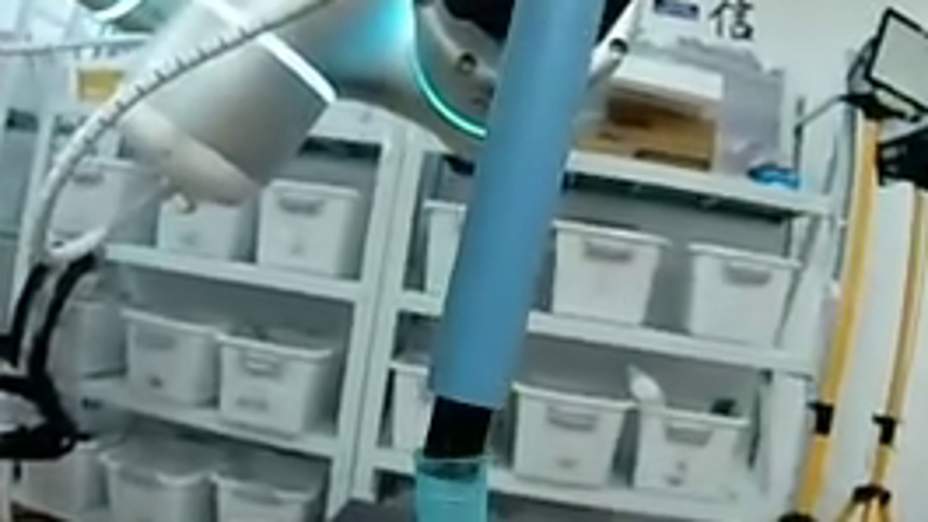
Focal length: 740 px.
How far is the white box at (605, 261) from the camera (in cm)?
185.0
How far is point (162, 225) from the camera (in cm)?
198.7
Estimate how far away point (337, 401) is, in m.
2.02
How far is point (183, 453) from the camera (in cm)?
214.0
